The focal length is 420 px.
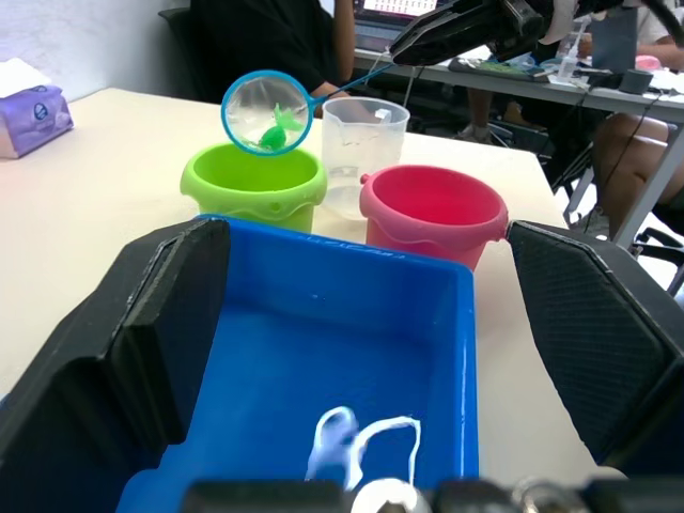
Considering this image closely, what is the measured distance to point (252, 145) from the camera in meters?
0.35

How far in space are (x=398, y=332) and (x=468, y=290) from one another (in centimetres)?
7.0

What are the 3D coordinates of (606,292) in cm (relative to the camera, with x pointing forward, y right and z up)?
(6.4, 4.2, -0.6)

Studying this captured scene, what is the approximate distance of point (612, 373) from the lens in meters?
0.06

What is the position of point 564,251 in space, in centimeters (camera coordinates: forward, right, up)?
(7.6, 4.1, 0.0)

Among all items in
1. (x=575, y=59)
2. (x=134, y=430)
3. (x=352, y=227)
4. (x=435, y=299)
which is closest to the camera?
(x=134, y=430)

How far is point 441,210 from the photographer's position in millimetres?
368

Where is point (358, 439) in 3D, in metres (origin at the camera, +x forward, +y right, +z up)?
(0.225, 0.010, -0.100)

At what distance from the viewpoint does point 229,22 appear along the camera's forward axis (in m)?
0.87

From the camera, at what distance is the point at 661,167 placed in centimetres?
111.3

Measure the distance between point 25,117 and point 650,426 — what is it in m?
0.67

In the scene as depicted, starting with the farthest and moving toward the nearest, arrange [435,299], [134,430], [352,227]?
1. [352,227]
2. [435,299]
3. [134,430]

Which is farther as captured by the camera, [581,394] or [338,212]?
[338,212]

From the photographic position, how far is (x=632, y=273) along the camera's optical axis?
0.07m

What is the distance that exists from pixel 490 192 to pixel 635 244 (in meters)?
1.55

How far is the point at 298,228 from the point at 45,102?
0.46 metres

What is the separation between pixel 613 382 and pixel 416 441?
18.3 cm

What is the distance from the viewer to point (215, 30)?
882 millimetres

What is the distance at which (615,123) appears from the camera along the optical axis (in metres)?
1.29

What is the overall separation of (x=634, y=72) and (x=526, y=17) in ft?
3.33

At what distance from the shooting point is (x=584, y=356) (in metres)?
0.07

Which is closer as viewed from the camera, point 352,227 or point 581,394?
point 581,394

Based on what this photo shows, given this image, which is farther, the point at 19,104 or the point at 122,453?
the point at 19,104
